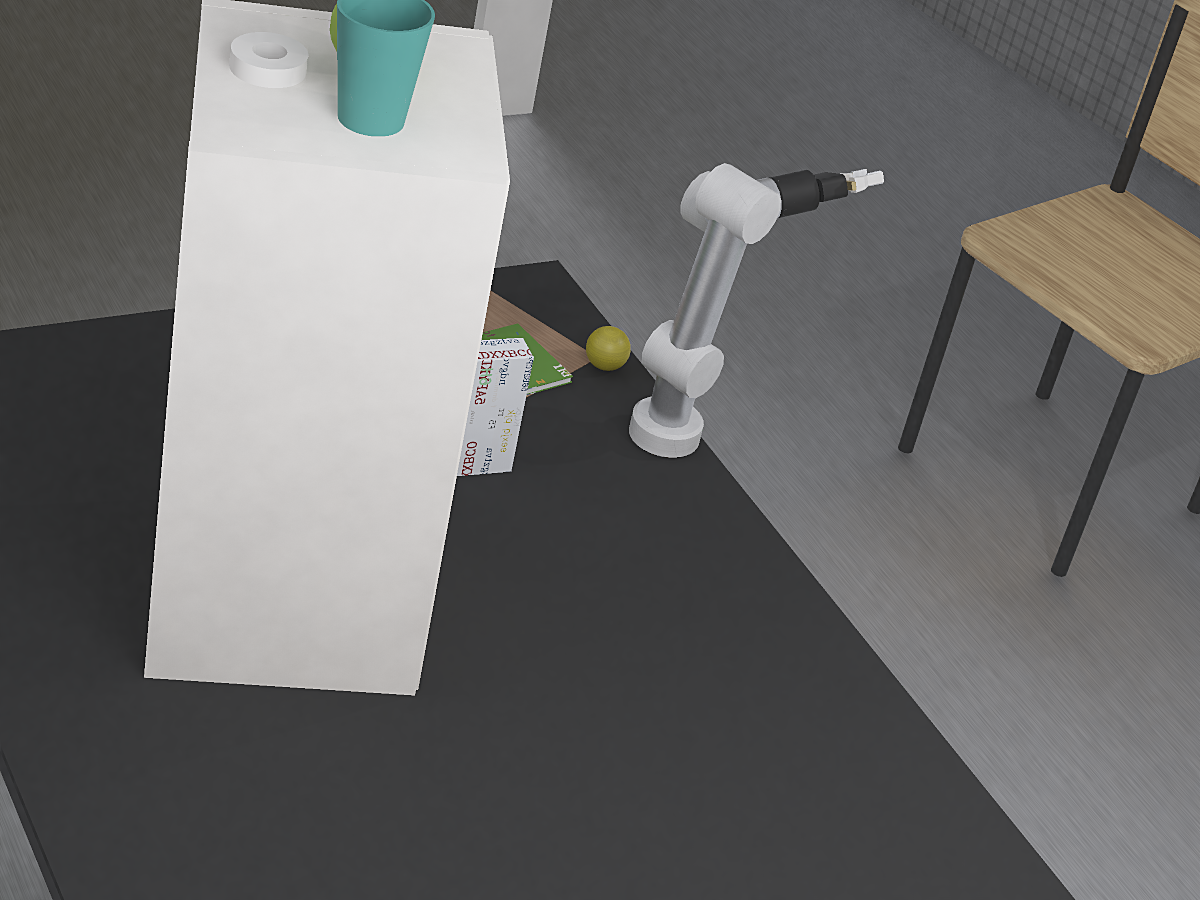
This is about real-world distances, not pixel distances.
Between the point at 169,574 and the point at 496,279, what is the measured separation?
91.0cm

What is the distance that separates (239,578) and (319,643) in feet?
0.39

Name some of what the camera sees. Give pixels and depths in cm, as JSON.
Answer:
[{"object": "cup", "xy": [379, 61], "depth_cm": 201.6}]

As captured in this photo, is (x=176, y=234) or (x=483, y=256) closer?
(x=483, y=256)

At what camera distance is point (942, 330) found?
401.9 centimetres

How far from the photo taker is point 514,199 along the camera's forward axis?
4.64 m

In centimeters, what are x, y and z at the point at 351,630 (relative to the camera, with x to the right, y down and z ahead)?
(-25.2, 18.3, 234.8)

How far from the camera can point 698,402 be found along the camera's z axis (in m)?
4.19

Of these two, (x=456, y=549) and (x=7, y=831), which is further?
(x=7, y=831)

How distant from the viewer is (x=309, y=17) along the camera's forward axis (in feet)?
7.31

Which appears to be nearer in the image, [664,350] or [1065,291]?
[664,350]

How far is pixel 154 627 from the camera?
2321 mm

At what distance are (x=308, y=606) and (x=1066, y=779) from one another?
5.359ft

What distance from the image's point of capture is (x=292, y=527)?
2.26 m

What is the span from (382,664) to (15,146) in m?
2.40

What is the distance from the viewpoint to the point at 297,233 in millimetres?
2055

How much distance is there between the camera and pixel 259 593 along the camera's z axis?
230.7 cm

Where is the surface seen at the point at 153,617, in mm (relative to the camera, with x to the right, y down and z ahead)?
(-446, 167, 2313)
